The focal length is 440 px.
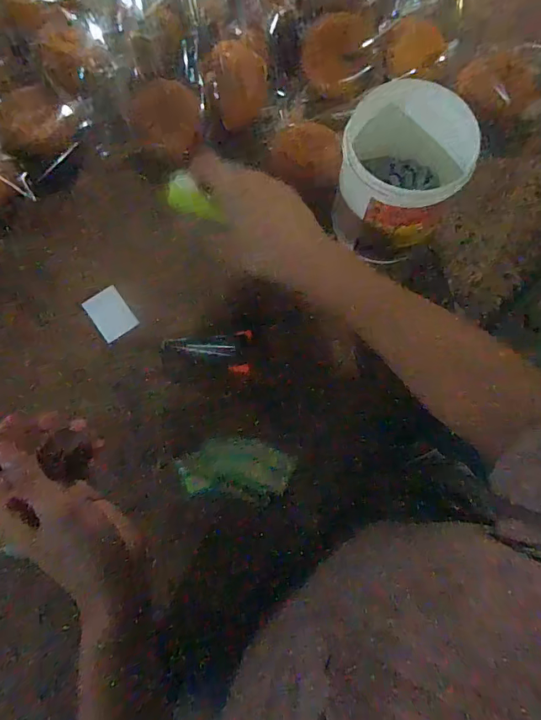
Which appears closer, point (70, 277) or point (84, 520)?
point (84, 520)

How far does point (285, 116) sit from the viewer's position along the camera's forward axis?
1.553 ft

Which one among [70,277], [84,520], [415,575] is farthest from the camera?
[70,277]

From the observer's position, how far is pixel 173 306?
1.513ft

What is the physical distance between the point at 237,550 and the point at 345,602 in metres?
0.107

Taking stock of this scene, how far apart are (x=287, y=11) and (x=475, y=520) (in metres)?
0.543

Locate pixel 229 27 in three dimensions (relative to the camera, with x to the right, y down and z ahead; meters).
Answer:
(-0.041, -0.340, 0.450)

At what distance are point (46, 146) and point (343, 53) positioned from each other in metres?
0.336

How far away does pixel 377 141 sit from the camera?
0.396 metres

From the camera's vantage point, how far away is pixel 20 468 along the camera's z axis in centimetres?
30.6

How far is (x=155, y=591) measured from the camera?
1.191 ft

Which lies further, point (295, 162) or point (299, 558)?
point (295, 162)

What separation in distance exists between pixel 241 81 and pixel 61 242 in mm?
252

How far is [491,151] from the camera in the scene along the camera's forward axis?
0.473 metres

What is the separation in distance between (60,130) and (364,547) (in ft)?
1.707

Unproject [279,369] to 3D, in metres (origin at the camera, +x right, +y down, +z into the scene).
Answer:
(0.008, 0.009, 0.437)

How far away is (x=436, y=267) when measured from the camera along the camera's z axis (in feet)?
1.490

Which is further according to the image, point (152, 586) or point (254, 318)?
point (254, 318)

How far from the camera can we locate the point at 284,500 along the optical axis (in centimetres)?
41.7

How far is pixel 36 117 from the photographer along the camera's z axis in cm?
45.7

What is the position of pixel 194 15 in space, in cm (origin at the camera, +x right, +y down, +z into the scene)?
(-7.5, -33.9, 43.3)

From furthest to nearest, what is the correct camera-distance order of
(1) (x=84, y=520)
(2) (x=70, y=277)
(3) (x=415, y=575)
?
(2) (x=70, y=277), (3) (x=415, y=575), (1) (x=84, y=520)

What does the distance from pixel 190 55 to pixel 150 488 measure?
429 millimetres
